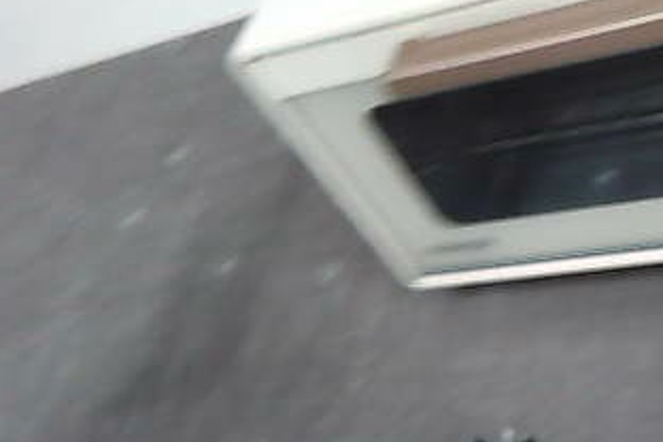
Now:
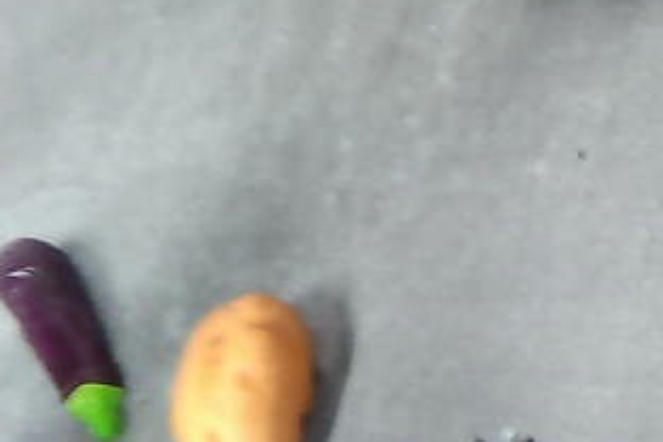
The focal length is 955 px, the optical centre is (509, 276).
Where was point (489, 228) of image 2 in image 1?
out of view
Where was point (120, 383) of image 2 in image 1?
out of view
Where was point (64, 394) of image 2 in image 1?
out of view
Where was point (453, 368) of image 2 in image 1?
out of view
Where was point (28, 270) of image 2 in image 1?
out of view
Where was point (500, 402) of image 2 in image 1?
out of view
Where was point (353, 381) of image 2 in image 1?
out of view
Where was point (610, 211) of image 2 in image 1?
out of view
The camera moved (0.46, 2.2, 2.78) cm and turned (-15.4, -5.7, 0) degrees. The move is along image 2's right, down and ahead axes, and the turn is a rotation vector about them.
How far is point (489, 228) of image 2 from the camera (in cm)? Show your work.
Same point in image 1: out of view, so can't triangulate
Depth: about 46.9 cm
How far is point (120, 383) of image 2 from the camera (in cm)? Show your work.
Same point in image 1: out of view, so can't triangulate
Depth: about 53.6 cm
